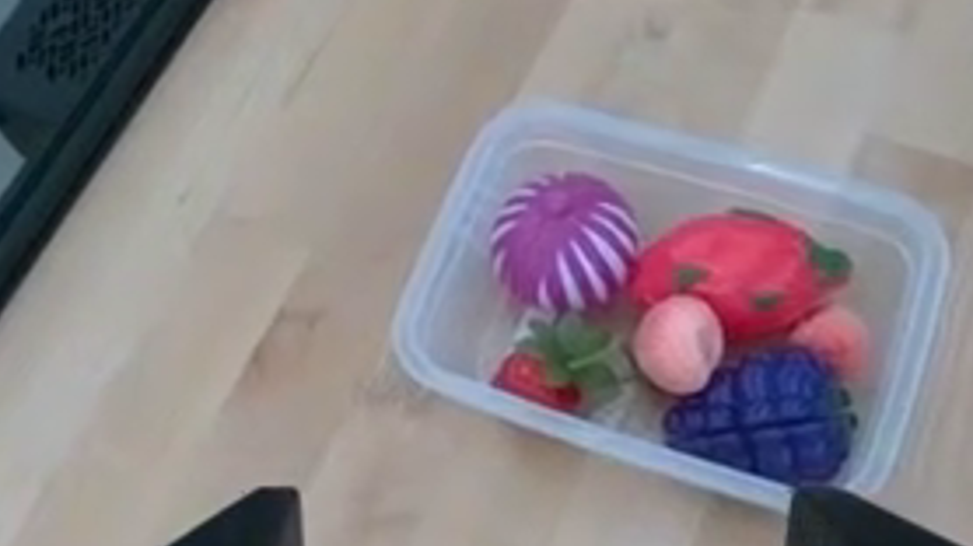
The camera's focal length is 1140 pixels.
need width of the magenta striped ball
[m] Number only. 0.052
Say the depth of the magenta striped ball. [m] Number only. 0.413
